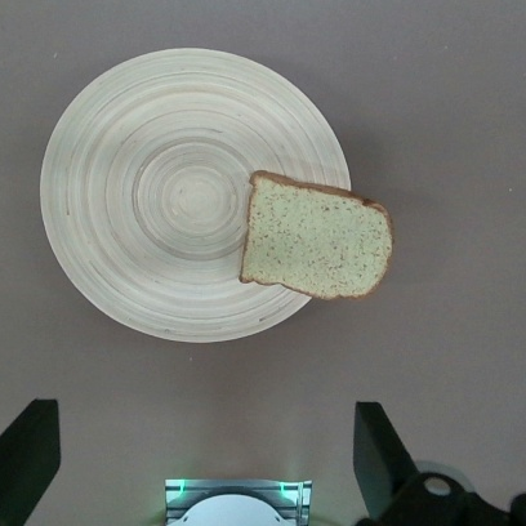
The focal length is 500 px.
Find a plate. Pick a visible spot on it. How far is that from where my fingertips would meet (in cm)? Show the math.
Where the fingertips would meet: pixel (209, 411), depth ~ 16.4 cm
Plate: pixel (155, 148), depth ~ 49.3 cm
Ahead = object depth - fingertip depth = 49.3 - 16.4 = 32.9 cm
Right of the fingertips ~ -7.4 cm
Down from the fingertips ~ -13.4 cm
Total distance = sqrt(ahead**2 + right**2 + down**2) = sqrt(32.9**2 + (-7.4)**2 + (-13.4)**2) = 36.3 cm
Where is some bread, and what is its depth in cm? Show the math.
Location: (319, 241)
Opposite edges: (247, 225), (390, 256)
Size in the image = sqrt((390 - 247)**2 + (256 - 225)**2) = 146 px
Real size ~ 13.9 cm
Distance from the camera = focal length * real size / size in the image = 500 * 13.9 / 146 = 47.6 cm
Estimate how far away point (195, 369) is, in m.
0.599
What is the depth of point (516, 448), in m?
0.645
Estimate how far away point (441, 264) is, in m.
0.551
